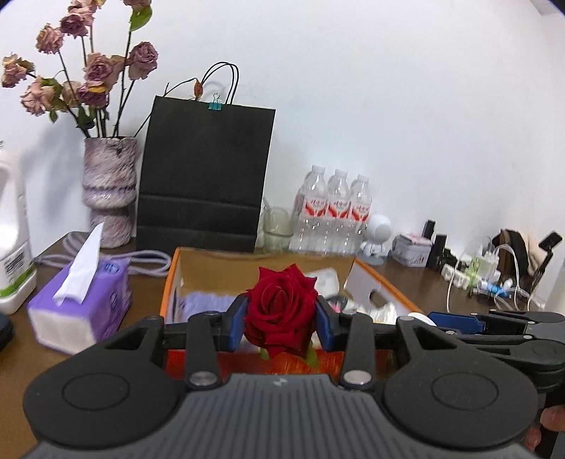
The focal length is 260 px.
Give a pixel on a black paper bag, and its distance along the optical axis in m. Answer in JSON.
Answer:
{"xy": [205, 190], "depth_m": 0.491}

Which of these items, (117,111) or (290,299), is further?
(117,111)

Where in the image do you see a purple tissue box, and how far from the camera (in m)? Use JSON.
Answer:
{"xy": [83, 307], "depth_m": 0.207}

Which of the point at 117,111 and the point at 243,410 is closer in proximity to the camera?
the point at 243,410

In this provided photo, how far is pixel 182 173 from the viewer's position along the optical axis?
47.1cm

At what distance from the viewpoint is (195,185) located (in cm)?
48.4

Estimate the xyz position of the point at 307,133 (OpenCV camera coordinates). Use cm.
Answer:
(6.2, -25.0, 60.5)

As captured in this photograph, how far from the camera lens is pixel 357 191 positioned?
0.649 meters

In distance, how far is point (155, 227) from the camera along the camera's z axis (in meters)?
0.481

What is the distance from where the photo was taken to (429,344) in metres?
0.079

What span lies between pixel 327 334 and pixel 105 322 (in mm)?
265

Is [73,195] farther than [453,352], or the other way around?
[73,195]

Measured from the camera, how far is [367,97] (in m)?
0.596

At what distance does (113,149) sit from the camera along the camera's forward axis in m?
0.418

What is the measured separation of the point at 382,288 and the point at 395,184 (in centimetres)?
40.9

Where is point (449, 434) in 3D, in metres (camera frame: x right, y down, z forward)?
(0.034, 0.040, 0.034)

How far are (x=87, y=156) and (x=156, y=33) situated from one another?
1.115 ft

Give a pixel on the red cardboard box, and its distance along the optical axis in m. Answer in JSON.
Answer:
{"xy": [170, 282], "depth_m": 0.293}

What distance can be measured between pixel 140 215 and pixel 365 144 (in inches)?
22.23

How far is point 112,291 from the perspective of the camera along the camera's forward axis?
265mm
